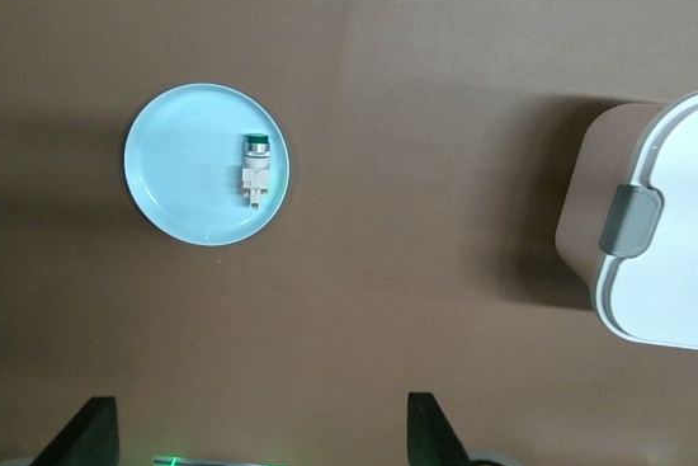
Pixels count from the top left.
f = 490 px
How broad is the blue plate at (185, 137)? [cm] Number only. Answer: 18.6
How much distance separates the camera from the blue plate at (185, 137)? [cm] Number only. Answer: 55.7
